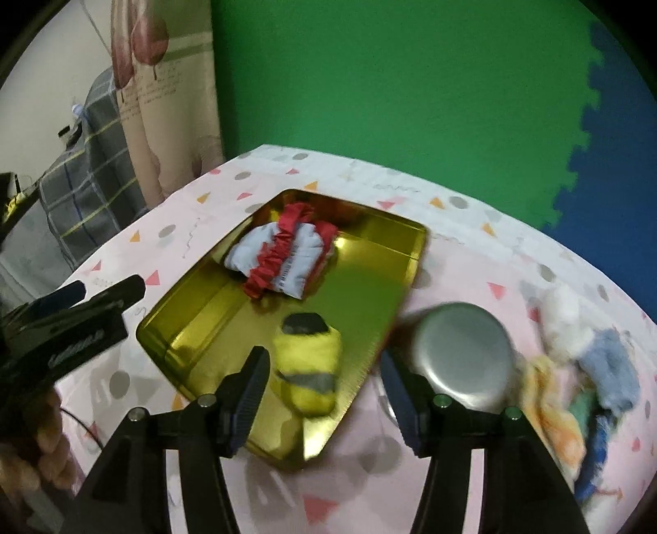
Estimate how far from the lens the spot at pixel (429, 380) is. About 14.7cm.
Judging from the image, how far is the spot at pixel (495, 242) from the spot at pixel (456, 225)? About 6.1cm.
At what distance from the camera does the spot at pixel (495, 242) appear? About 27.9cm.
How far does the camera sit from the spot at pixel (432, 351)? About 15.8cm.
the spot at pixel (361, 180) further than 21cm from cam Yep.
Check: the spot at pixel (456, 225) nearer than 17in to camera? Yep.
